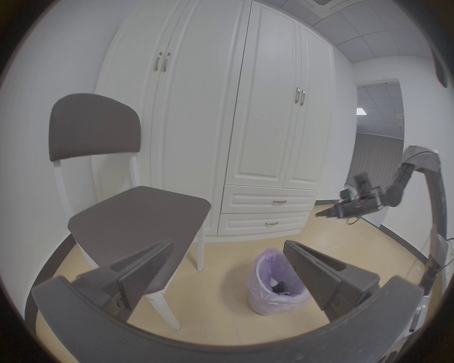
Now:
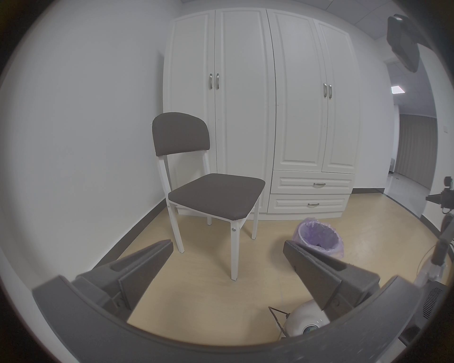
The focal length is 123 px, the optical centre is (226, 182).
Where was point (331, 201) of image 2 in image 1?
[291, 219]
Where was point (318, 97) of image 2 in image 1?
[288, 102]
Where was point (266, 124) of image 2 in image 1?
[220, 125]
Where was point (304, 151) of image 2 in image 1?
[264, 163]
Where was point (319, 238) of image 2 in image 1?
[282, 271]
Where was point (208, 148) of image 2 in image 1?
[137, 150]
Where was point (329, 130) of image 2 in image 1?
[296, 141]
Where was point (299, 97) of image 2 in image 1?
[267, 97]
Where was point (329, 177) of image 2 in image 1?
[290, 193]
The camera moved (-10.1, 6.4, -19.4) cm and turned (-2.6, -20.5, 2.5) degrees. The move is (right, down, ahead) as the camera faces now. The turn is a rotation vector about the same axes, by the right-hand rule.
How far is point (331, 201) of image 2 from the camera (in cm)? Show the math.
Same point in image 1: (291, 219)
Lens distortion: too large to triangulate
Depth by eye: about 85.8 cm
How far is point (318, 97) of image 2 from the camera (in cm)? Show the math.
Same point in image 1: (288, 102)
Lens distortion: too large to triangulate
Depth by eye: about 61.3 cm
